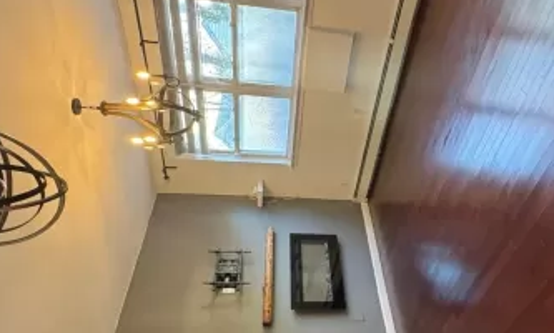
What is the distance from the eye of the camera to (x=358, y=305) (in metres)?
4.13

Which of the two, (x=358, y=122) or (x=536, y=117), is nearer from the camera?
(x=536, y=117)

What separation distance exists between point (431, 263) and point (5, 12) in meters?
2.64

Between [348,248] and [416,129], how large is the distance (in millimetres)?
1570

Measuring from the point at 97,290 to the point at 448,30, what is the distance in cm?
292

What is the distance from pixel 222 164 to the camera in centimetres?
516

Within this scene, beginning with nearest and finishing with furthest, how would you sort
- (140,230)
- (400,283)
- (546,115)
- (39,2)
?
1. (546,115)
2. (39,2)
3. (400,283)
4. (140,230)

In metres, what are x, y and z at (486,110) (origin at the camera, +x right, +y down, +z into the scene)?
(1.22, -0.33, 2.59)

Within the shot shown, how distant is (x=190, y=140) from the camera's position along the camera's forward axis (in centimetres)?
507

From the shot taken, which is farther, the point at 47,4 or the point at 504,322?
the point at 47,4

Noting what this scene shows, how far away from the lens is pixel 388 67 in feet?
13.9

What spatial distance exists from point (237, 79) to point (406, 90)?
1504 mm

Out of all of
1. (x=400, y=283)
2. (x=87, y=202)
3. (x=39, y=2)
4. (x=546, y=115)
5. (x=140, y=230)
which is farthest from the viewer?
(x=140, y=230)

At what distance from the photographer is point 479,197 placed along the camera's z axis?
257cm

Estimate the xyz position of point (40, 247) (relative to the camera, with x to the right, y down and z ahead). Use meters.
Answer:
(-1.03, 0.40, 2.50)

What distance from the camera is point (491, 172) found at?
244cm

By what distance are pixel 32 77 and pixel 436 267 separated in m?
2.47

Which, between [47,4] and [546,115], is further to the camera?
[47,4]

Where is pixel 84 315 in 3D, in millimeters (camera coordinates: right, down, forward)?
(-1088, 915, 3117)

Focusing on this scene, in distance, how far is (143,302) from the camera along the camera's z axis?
405cm

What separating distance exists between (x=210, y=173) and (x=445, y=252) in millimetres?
2906

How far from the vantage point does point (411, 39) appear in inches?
158

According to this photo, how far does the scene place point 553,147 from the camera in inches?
72.9
